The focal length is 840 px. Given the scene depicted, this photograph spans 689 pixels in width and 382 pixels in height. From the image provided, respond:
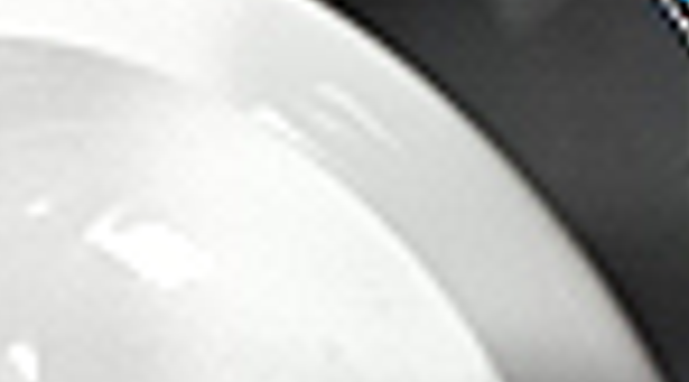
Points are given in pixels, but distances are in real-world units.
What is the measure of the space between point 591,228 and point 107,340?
397mm

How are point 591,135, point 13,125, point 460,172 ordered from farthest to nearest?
1. point 591,135
2. point 13,125
3. point 460,172

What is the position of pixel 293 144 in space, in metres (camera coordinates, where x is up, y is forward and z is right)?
(0.008, 0.139, -0.008)

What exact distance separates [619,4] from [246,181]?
1.284 ft

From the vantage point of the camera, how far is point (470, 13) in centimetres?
54.1

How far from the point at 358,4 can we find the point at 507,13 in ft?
0.385

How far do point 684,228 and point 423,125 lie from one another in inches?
15.50

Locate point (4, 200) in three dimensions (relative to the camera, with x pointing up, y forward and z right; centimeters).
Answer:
(-0.1, 16.1, -6.1)

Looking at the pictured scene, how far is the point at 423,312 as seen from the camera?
0.152m

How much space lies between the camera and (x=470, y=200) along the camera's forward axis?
127 mm

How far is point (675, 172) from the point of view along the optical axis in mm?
474

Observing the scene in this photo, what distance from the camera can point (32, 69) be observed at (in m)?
0.156

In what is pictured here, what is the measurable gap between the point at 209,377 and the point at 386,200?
0.050 metres

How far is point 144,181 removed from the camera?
0.156m

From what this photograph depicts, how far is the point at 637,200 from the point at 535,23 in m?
0.126

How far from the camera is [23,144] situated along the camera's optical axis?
0.159 m

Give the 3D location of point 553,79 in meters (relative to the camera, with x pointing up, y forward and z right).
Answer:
(0.070, 0.513, 0.131)

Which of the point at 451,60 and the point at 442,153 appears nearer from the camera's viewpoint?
the point at 442,153

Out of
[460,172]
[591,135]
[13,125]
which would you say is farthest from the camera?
[591,135]

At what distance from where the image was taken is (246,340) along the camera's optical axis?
0.513 ft

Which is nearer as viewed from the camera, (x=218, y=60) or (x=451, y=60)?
(x=218, y=60)

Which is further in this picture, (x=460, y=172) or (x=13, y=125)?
(x=13, y=125)

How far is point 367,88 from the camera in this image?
0.130 metres
